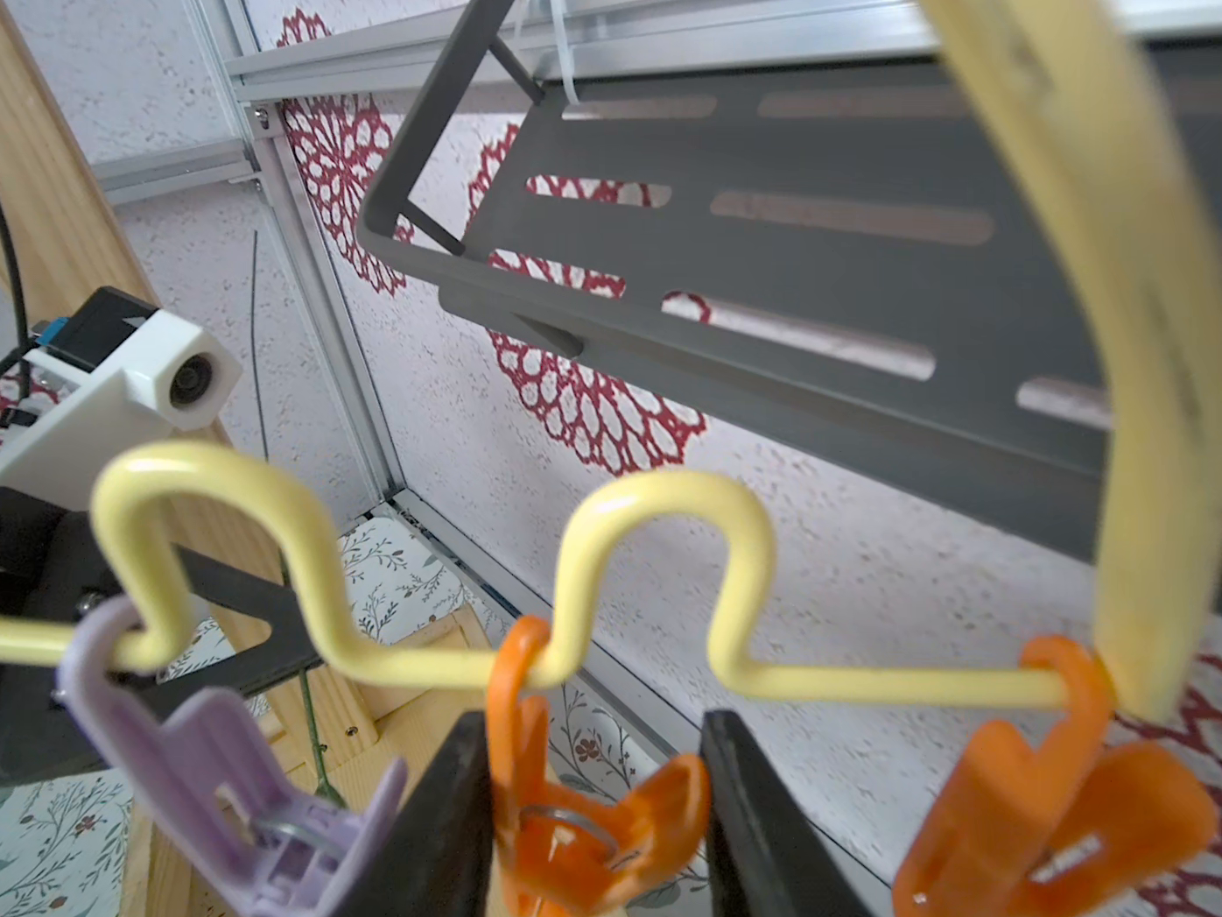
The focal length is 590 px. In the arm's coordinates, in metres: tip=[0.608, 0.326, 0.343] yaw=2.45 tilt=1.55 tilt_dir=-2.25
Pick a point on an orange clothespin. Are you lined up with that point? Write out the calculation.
Orange clothespin: pixel (583, 854)
Spot straight below the gripper: (609, 794)
Error right in the picture ≈ -0.004 m
Error up in the picture ≈ -0.006 m
Picture right, in the arm's axes = (cos(yaw), sin(yaw)) = (cos(2.45), sin(2.45)) = (-0.770, 0.638)
Picture up, in the arm's axes = (-sin(yaw), cos(yaw)) = (-0.638, -0.770)
Move = error right * picture right + error up * picture up = -0.004 * (-0.770, 0.638) + (-0.006) * (-0.638, -0.770) = (0.007, 0.002) m
Goal = tip + move = (0.608, 0.326) + (0.007, 0.002) = (0.615, 0.328) m
Length of the move = sqrt(0.007^2 + 0.002^2) = 0.007 m
Lined up (within 0.02 m)? 0.007 < 0.02, so yes
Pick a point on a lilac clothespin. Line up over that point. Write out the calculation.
Lilac clothespin: pixel (285, 879)
Spot straight below the gripper: (609, 794)
Error right in the picture ≈ -0.050 m
Error up in the picture ≈ -0.012 m
Picture right, in the arm's axes = (cos(yaw), sin(yaw)) = (cos(2.45), sin(2.45)) = (-0.770, 0.638)
Picture up, in the arm's axes = (-sin(yaw), cos(yaw)) = (-0.638, -0.770)
Move = error right * picture right + error up * picture up = -0.050 * (-0.770, 0.638) + (-0.012) * (-0.638, -0.770) = (0.046, -0.023) m
Goal = tip + move = (0.608, 0.326) + (0.046, -0.023) = (0.654, 0.303) m
Length of the move = sqrt(0.046^2 + (-0.023)^2) = 0.051 m
Lined up to begin with (within 0.02 m)? 0.051 >= 0.02, so no
